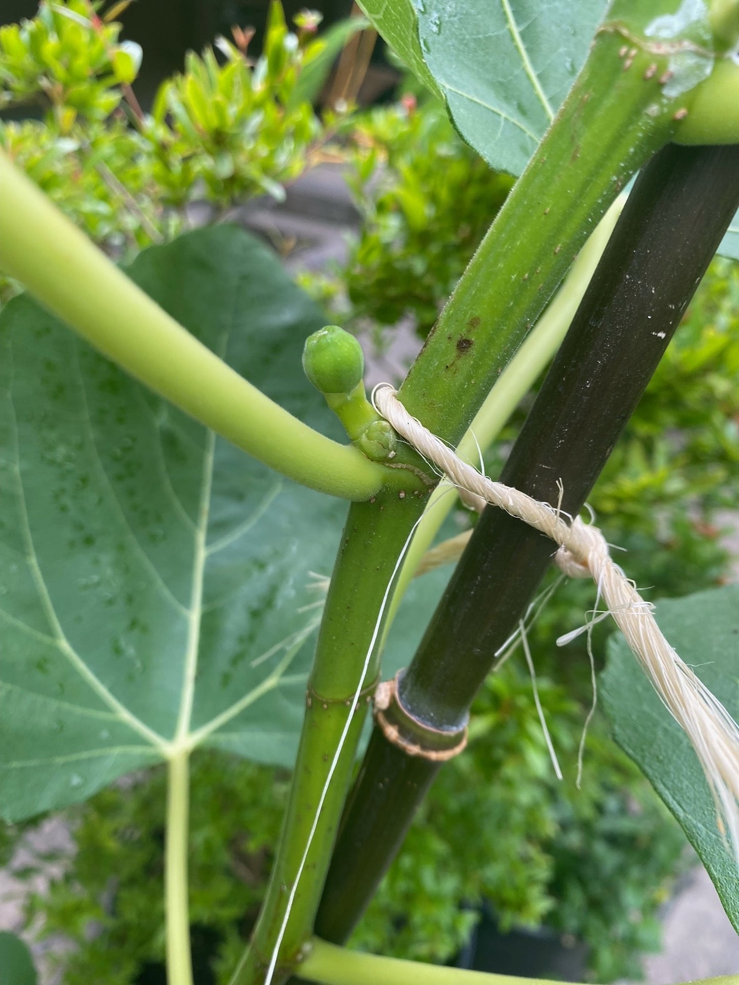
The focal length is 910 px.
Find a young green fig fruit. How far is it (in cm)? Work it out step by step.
Pixel: (333, 361)
Opposite edges: (319, 329), (348, 393)
Apparent span = sqrt((348 - 319)**2 + (393 - 329)**2) = 70 px
Real span ~ 1.3 cm
Depth = focal length * real span / apparent span = 910 * 1.3 / 70 = 16.9 cm
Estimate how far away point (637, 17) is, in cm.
16.0
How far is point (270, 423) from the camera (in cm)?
15.7
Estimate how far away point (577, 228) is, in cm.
17.4
